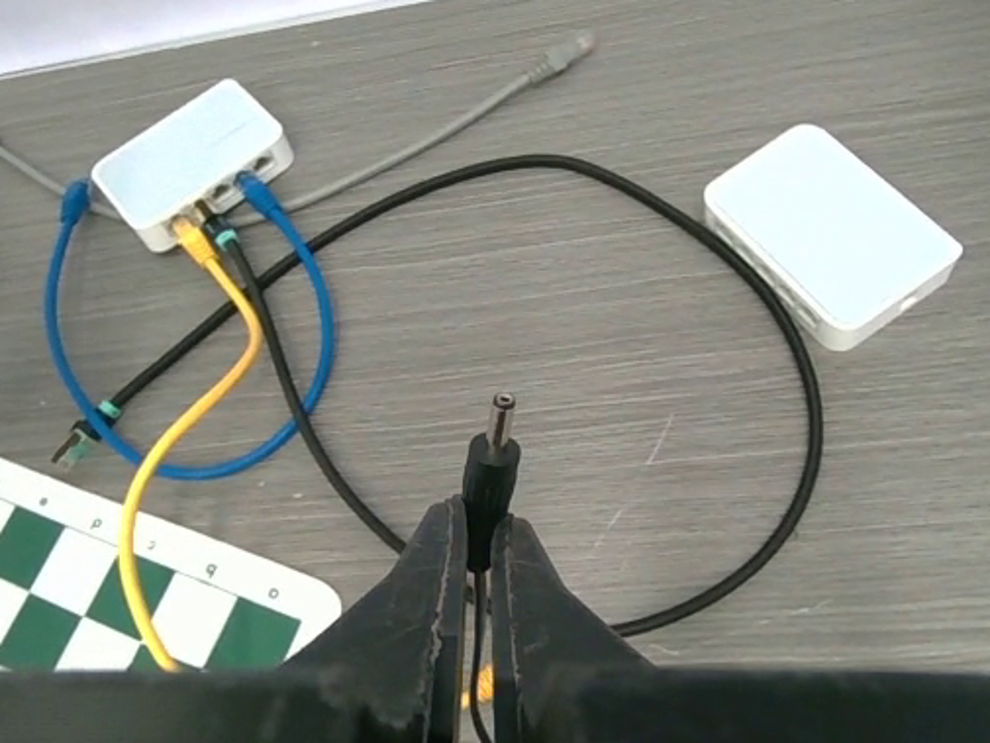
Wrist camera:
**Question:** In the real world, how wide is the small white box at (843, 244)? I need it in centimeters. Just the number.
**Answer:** 7.6

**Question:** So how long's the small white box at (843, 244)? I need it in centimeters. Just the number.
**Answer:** 10.7

